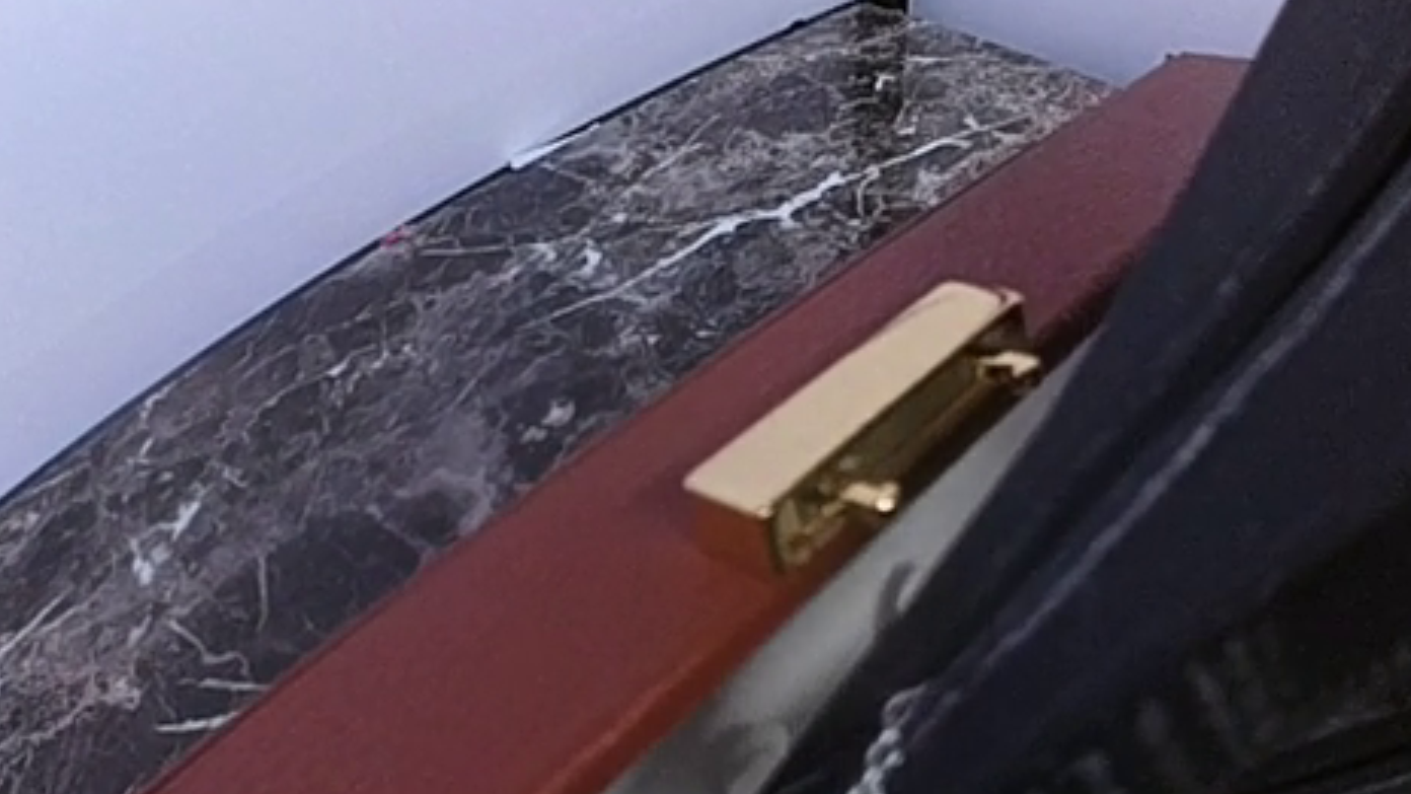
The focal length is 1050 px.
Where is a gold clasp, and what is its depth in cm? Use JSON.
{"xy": [849, 448], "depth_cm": 7.2}
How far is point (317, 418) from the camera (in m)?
0.407
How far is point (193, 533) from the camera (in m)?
0.366
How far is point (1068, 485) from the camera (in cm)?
5.3
